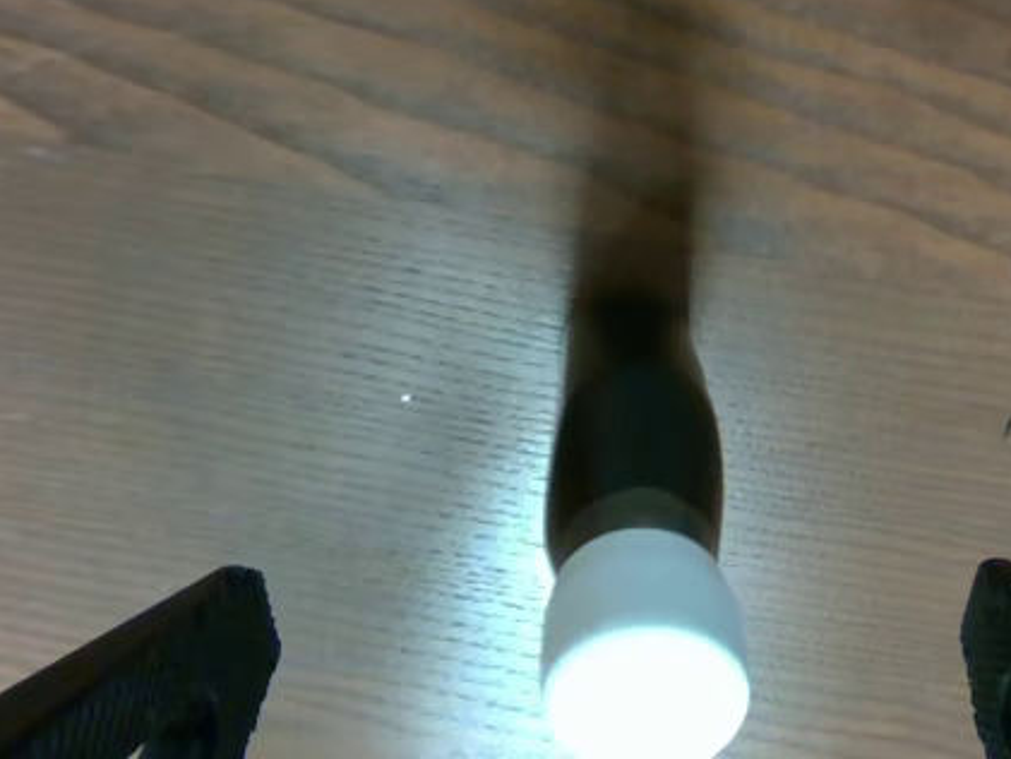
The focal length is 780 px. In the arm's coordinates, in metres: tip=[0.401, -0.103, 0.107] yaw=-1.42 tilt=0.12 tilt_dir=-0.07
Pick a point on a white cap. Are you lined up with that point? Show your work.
White cap: pixel (644, 654)
Spot straight below the gripper: (586, 405)
Offset right in the image ≈ 0.008 m
Offset up in the image ≈ -0.014 m
Image right, in the arm's axes = (cos(yaw), sin(yaw)) = (cos(-1.42), sin(-1.42)) = (0.150, -0.989)
Image up, in the arm's axes = (-sin(yaw), cos(yaw)) = (0.989, 0.150)
Move = offset right × image right + offset up × image up = 0.008 × (0.150, -0.989) + (-0.014) × (0.989, 0.150) = (-0.013, -0.010) m
New position = tip + move = (0.401, -0.103) + (-0.013, -0.010) = (0.388, -0.113) m
Distance to move = √((-0.013)² + (-0.010)²) = 0.016 m
Lined up (within 0.02 m)? 0.016 < 0.02, so yes
